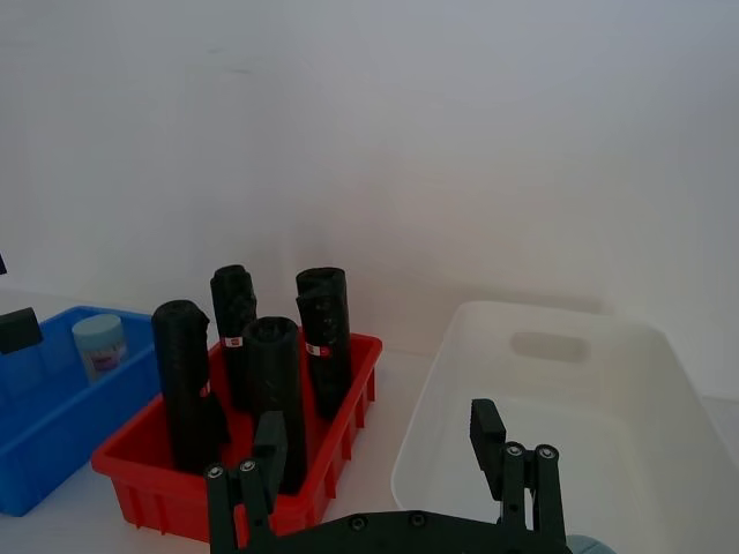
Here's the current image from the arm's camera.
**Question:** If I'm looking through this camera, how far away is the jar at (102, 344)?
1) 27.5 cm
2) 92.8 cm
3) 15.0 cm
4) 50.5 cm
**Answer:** 4)

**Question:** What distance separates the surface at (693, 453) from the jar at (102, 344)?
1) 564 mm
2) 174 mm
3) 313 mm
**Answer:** 1)

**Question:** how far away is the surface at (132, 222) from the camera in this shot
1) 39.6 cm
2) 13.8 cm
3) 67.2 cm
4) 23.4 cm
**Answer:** 3)

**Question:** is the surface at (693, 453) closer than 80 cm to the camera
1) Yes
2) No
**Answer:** 1)

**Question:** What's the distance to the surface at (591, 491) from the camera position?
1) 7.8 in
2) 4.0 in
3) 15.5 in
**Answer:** 3)

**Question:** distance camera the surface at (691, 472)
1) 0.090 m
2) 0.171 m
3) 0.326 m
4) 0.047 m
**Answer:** 3)

